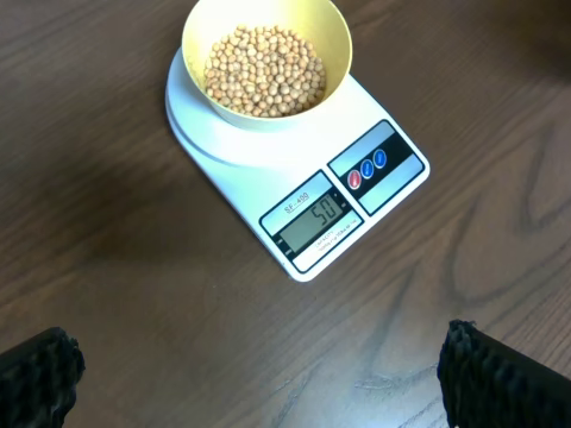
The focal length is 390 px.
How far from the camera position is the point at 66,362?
0.088 metres

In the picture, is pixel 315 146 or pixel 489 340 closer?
pixel 489 340

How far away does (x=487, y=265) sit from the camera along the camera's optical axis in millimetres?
330

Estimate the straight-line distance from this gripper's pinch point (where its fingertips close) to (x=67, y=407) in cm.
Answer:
4.8

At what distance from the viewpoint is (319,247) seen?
0.303 meters

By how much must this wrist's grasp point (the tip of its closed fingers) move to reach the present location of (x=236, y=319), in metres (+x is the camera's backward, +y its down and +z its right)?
(-0.204, 0.048, -0.032)

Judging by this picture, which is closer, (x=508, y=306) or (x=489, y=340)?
(x=489, y=340)

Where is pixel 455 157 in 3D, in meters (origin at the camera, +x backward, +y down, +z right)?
(-0.352, -0.050, 0.150)

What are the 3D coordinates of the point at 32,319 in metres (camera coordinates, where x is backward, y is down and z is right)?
(-0.283, 0.081, -0.194)

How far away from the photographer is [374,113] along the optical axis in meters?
0.331

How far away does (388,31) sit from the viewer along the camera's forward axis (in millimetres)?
381

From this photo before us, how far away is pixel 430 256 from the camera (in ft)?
1.072

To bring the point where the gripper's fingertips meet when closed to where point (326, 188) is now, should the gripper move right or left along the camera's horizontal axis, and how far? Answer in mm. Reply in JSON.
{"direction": "right", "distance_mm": 39}

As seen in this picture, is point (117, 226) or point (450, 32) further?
point (450, 32)

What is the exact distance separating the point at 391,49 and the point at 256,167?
0.619 feet

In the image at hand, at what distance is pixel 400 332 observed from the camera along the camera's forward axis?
12.15 inches

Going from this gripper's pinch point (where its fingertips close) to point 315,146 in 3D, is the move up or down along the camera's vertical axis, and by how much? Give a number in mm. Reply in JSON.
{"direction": "up", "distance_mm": 89}

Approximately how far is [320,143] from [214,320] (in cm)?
16.5

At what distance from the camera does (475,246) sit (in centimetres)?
33.3

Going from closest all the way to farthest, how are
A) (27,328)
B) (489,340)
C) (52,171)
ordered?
(489,340), (27,328), (52,171)

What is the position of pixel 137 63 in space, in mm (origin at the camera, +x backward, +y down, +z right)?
(-346, -138, -136)

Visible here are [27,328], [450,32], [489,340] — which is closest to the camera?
[489,340]

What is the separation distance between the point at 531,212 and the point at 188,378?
0.318 meters

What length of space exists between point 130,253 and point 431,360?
0.824 feet

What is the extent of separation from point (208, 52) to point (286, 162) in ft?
0.344

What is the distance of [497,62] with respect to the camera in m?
0.383

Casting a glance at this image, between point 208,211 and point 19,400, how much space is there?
0.251m
